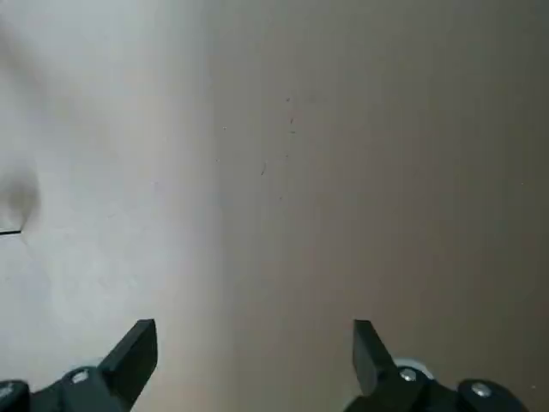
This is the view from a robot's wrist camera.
Estimate depth: the surface at (258,367). In mm, please. Answer in a sentence. -> Seen from the camera, the surface at (258,367) lies at a depth of 624 millimeters.
Determine whether the surface at (102,321) is located at a distance greater than 1000 millimeters from the camera. -> No.
Estimate the camera's range to the surface at (88,301). In mm, please. Answer in a sentence. -> In camera coordinates, the surface at (88,301) has a depth of 624 millimeters.
Work out how far the surface at (499,190) is from the camera's viewpoint. In mm, please. Answer in a sentence. -> Seen from the camera, the surface at (499,190) lies at a depth of 573 millimeters.
Please tell me the depth of the surface at (295,224) as seen from the camera. In mm, please. Answer in a sentence. -> The surface at (295,224) appears at a camera distance of 593 millimeters.
